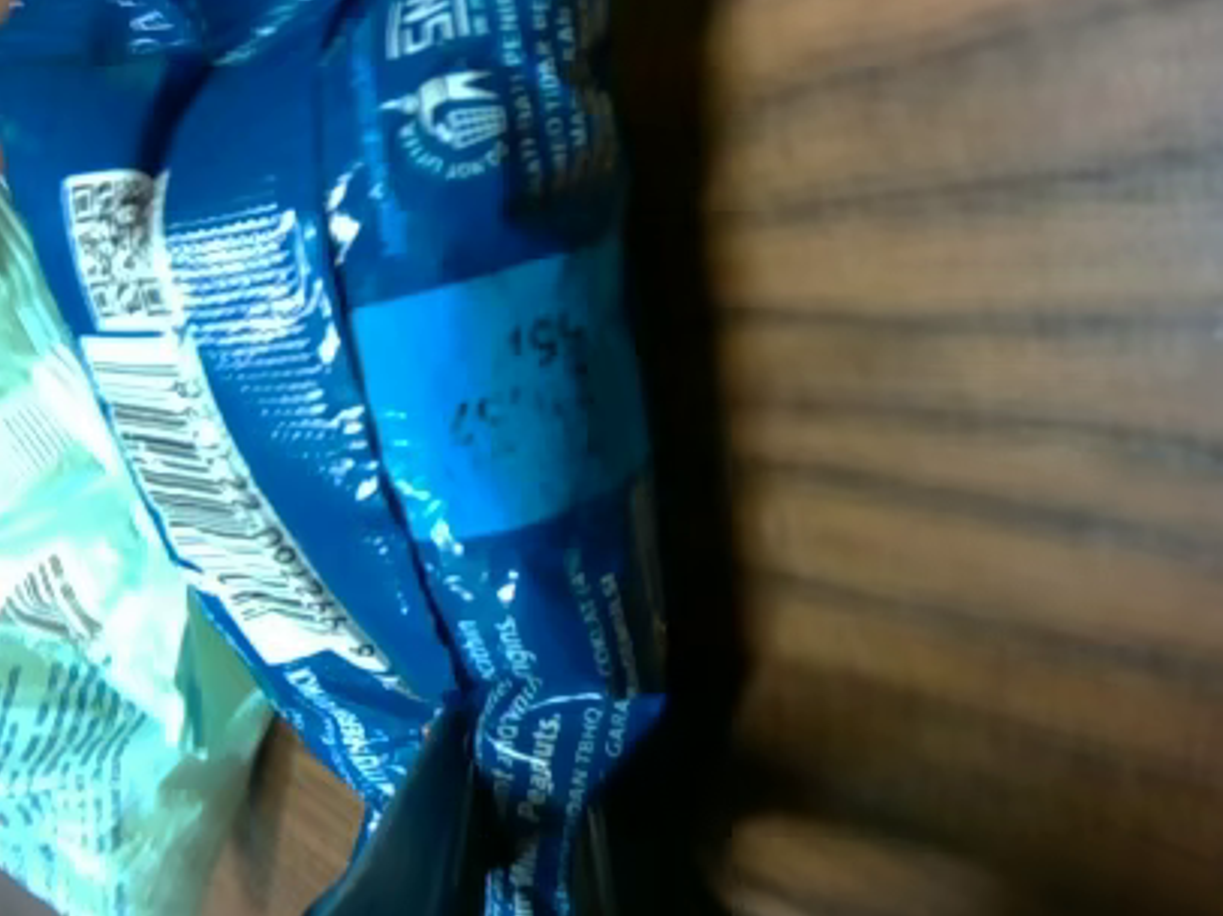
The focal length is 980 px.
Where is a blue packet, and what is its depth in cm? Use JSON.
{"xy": [308, 134], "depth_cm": 7.1}
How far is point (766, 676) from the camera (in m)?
0.086
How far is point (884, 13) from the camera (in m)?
0.067
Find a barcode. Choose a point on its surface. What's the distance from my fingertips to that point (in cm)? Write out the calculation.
Where the fingertips would meet: at (527, 769), depth ~ 9.5 cm
Barcode: at (227, 537), depth ~ 8.9 cm
Ahead = object depth - fingertip depth = 8.9 - 9.5 = -0.6 cm
Right of the fingertips ~ -2.7 cm
Down from the fingertips ~ -2.3 cm
Distance = sqrt(ahead**2 + right**2 + down**2) = sqrt((-0.6)**2 + (-2.7)**2 + (-2.3)**2) = 3.6 cm
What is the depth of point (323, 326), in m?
0.073
